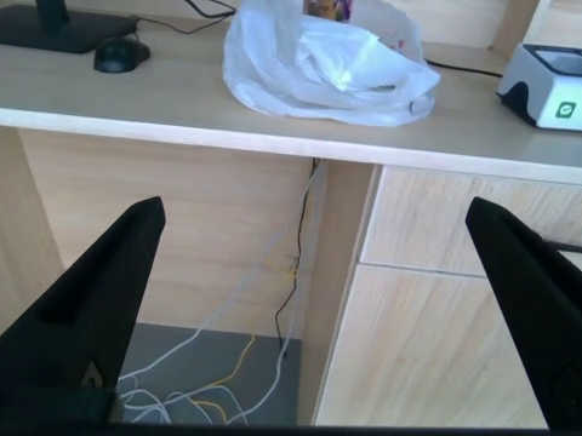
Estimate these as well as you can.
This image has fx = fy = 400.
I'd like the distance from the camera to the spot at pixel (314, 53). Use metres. It's roughly 0.302 metres from the lens.
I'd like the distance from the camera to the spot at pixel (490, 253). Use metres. It's roughly 0.119 metres from the lens.
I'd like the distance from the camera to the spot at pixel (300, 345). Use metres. It's roughly 1.208 metres from the lens.
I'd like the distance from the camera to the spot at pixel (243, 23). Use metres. It's roughly 0.416 metres from the lens.
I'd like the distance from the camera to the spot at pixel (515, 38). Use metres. It's roughly 0.672 metres from the lens.
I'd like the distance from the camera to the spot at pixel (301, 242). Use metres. It's roughly 0.992 metres from the lens.
